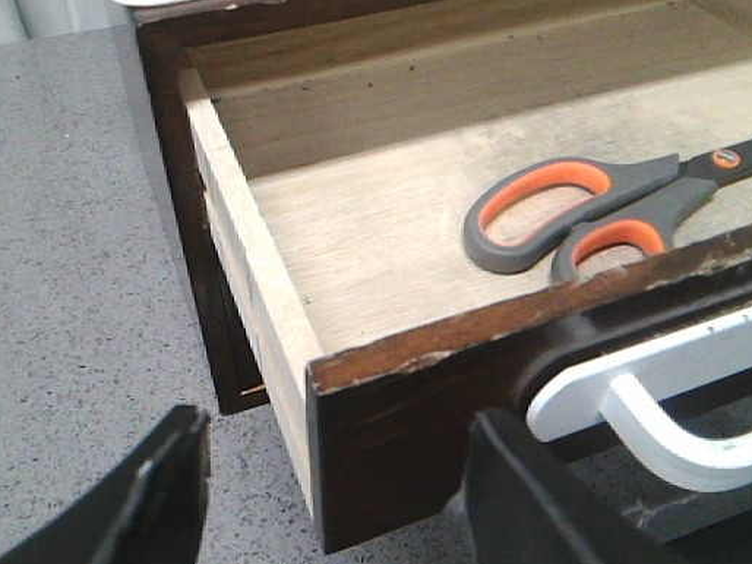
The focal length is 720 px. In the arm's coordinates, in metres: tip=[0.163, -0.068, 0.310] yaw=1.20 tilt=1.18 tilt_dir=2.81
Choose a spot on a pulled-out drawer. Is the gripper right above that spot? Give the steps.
Pulled-out drawer: pixel (455, 369)
Going straight down, the gripper lands: below the picture
Offset right in the picture ≈ 0.025 m
Offset up in the picture ≈ 0.037 m
Picture right, in the arm's axes = (cos(yaw), sin(yaw)) = (cos(1.20), sin(1.20)) = (0.362, 0.932)
Picture up, in the arm's axes = (-sin(yaw), cos(yaw)) = (-0.932, 0.362)
Move = offset right * picture right + offset up * picture up = 0.025 * (0.362, 0.932) + 0.037 * (-0.932, 0.362) = (-0.025, 0.037) m
Target = tip + move = (0.163, -0.068) + (-0.025, 0.037) = (0.138, -0.031) m
Distance to move = sqrt((-0.025)^2 + 0.037^2) = 0.045 m
Lined up (within 0.02 m)? 0.045 >= 0.02, so no
